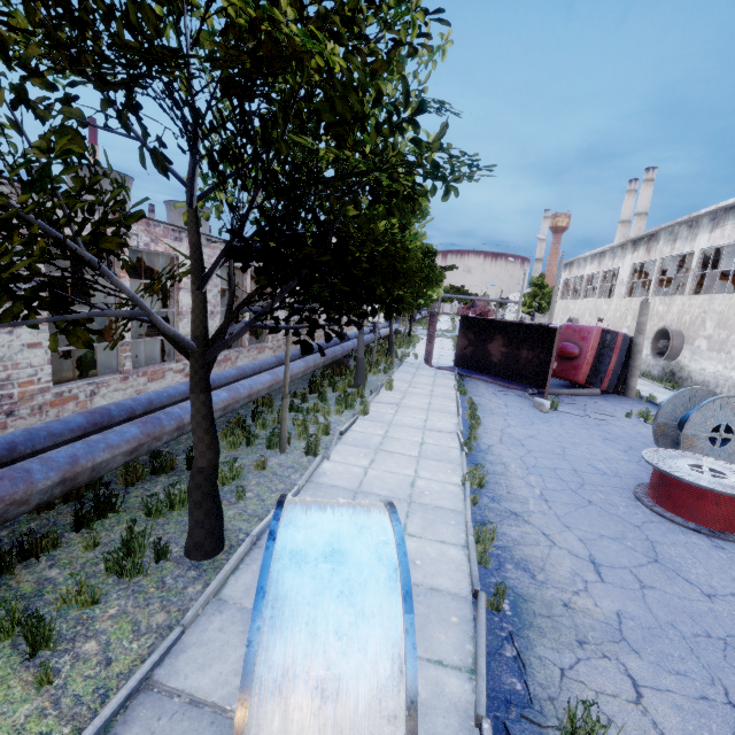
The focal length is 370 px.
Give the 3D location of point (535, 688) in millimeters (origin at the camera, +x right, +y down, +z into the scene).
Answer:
(1641, 3130, 3584)

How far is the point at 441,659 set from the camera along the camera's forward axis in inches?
150

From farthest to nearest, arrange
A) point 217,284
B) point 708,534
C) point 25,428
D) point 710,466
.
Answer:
point 217,284 → point 710,466 → point 708,534 → point 25,428

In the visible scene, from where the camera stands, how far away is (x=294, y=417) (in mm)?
10625

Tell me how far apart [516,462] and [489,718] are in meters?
6.25

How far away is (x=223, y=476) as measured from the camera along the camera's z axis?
6609 mm

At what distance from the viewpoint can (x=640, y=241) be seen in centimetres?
2794

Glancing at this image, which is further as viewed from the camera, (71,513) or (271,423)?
(271,423)

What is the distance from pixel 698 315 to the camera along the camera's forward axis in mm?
20312

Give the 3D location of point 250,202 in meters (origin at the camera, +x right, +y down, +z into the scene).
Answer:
(-1.23, -1.73, 3.87)

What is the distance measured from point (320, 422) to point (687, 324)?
22.8 meters

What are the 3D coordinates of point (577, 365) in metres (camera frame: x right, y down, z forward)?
(10.01, -0.08, 17.55)

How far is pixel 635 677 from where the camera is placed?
3.83 metres

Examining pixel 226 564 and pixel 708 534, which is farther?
pixel 708 534

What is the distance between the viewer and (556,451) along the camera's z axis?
9.89 meters

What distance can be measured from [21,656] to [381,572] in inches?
152

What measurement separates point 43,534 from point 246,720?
4.65 metres

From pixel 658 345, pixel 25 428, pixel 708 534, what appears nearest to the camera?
pixel 25 428

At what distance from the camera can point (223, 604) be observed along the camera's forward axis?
13.7ft

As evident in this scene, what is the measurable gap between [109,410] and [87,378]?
9.46ft

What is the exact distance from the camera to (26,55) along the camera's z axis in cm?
252

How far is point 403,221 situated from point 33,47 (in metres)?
3.66
